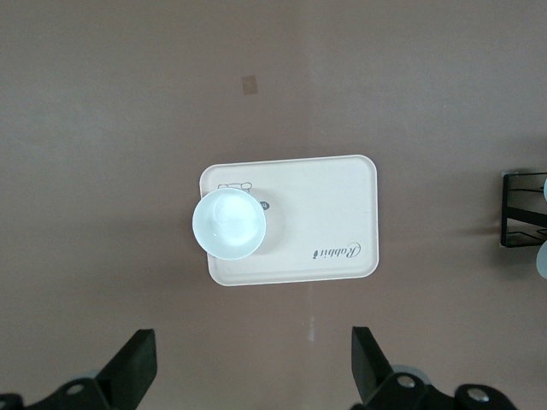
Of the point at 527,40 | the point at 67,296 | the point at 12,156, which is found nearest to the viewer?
the point at 527,40

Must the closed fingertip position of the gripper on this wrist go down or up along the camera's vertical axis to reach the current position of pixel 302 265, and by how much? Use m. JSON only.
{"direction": "down", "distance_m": 0.040}

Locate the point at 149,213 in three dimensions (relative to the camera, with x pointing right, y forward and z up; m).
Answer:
(-0.225, 0.589, -0.009)

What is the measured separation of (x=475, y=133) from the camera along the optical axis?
561 millimetres

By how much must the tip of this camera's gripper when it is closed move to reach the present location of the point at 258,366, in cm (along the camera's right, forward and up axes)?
(-2.3, 46.9, -24.0)

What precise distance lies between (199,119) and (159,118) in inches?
2.70

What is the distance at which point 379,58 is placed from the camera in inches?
21.37

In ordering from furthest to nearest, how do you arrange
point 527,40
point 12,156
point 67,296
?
point 67,296, point 12,156, point 527,40

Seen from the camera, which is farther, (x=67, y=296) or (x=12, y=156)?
(x=67, y=296)

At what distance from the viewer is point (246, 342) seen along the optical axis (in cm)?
62.6

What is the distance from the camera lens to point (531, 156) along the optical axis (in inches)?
22.32

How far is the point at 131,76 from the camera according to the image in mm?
551

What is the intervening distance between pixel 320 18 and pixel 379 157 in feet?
0.812

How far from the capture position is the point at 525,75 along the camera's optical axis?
1.788 ft

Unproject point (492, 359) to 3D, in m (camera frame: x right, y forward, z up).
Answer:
(0.414, 0.627, -0.288)

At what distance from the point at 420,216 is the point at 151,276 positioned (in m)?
0.497

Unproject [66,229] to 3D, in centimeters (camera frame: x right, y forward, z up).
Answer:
(-38.0, 59.4, -3.7)

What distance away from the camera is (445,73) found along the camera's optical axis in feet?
1.790

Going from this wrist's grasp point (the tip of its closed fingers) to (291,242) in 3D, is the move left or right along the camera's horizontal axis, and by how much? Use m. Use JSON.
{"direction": "right", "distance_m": 0.037}

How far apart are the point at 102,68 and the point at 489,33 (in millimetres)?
639

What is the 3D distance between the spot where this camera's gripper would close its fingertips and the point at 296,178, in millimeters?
429

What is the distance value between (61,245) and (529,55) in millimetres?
869

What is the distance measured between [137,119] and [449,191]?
0.556 meters

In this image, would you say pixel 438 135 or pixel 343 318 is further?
pixel 343 318

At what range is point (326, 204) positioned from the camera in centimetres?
58.2

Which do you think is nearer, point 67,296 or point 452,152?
point 452,152

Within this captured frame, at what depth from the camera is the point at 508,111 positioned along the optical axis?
0.555 metres
